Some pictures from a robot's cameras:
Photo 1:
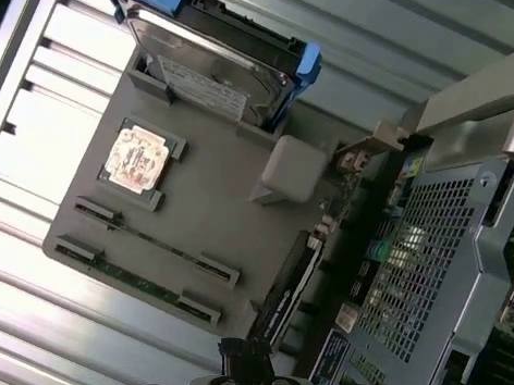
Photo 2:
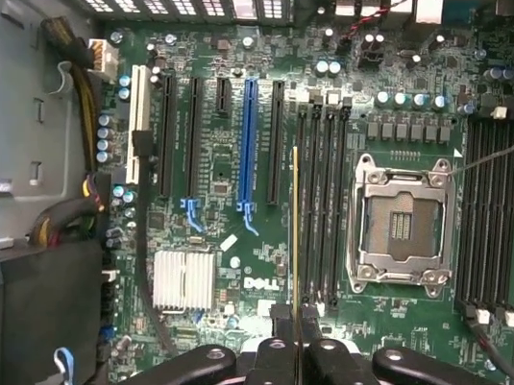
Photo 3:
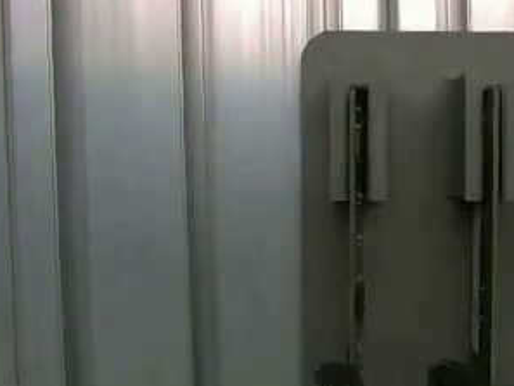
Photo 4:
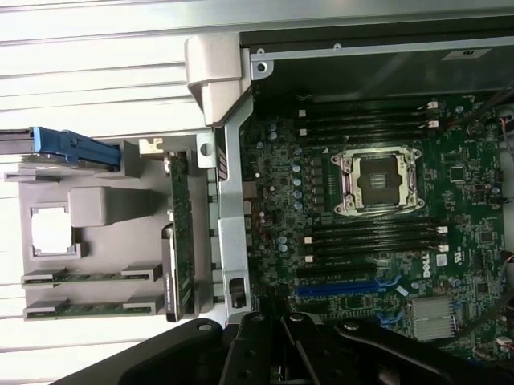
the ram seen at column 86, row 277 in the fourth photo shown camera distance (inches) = 13.8
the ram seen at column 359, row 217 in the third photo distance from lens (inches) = 7.5
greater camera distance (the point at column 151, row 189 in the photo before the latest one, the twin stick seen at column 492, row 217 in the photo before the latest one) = point at column 151, row 189 in the photo before the latest one
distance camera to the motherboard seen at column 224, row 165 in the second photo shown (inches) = 11.2
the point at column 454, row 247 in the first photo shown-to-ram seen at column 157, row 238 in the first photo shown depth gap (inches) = 4.5
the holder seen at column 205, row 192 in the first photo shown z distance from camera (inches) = 14.0
